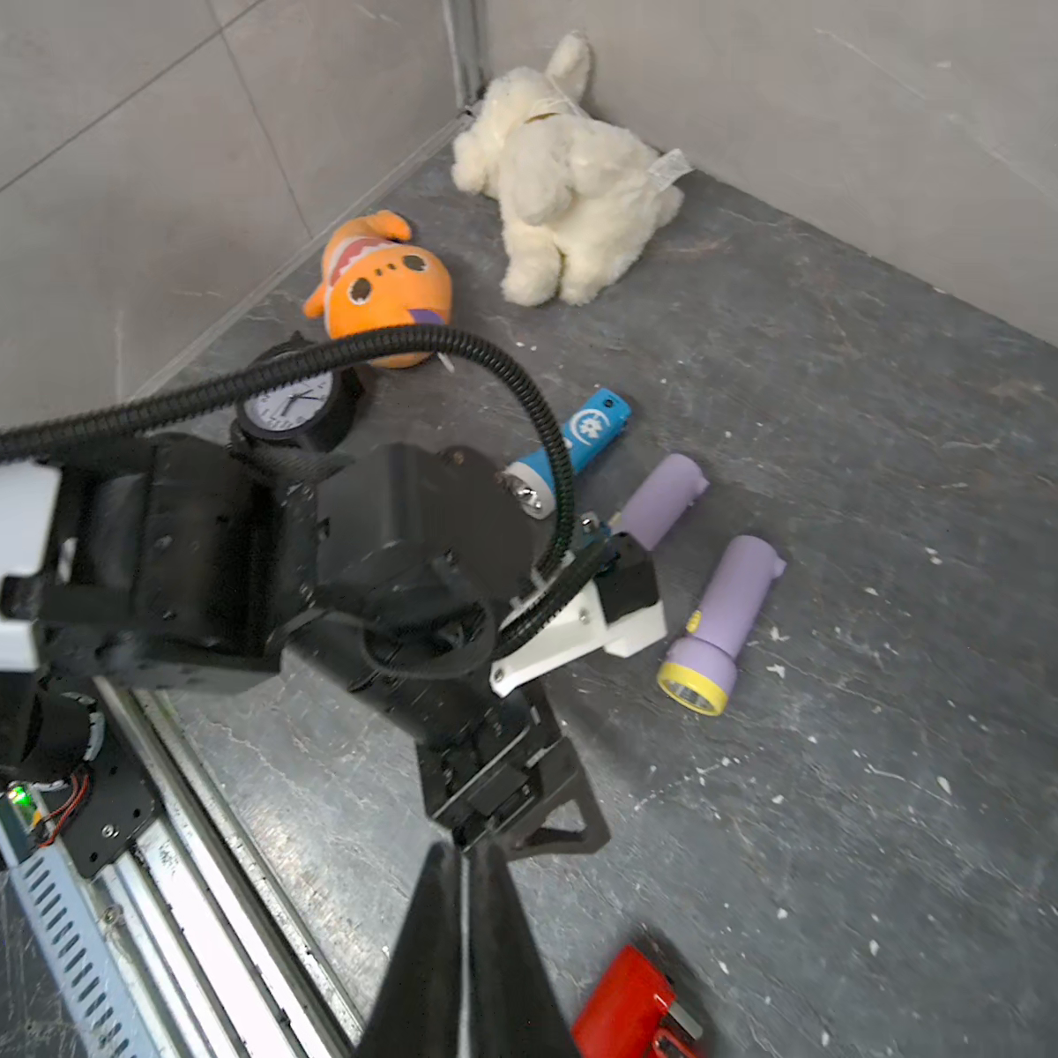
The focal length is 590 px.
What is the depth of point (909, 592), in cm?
42.6
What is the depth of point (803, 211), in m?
0.563
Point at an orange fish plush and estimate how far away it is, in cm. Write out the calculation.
Position in the image: (387, 284)
Opposite edges: (323, 279), (442, 263)
Size in pixels = √((442 − 323)² + (279 − 263)²) = 120 px
Real size ≈ 10.6 cm
Depth = focal length × real size / size in pixels = 590 × 10.6 / 120 = 52.1 cm
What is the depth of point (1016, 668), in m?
0.397
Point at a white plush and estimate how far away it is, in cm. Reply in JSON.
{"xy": [563, 167], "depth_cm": 49.0}
